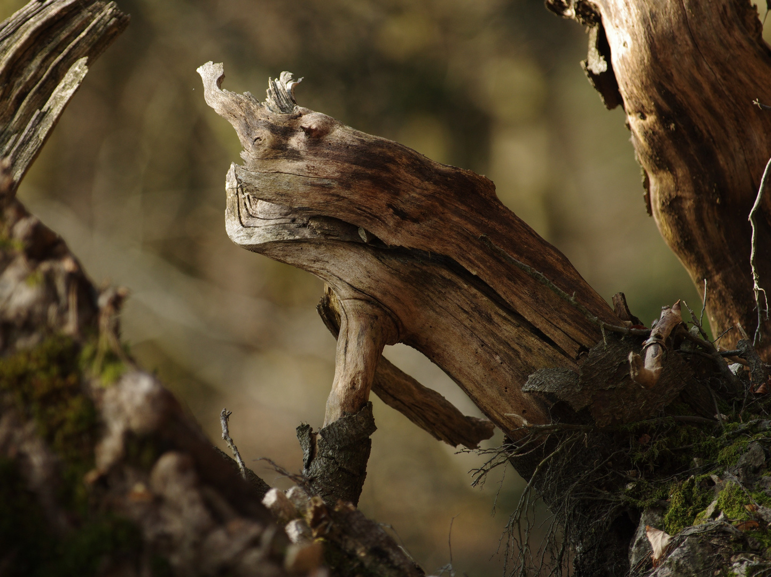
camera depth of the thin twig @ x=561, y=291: 29.4 in
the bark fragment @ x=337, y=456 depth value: 30.7 in
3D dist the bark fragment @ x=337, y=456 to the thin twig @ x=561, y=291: 11.1 in
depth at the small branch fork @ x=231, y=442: 31.0 in
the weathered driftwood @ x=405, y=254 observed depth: 32.3 in
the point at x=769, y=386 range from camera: 33.0 in
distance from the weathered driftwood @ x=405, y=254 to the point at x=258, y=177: 7.0 in
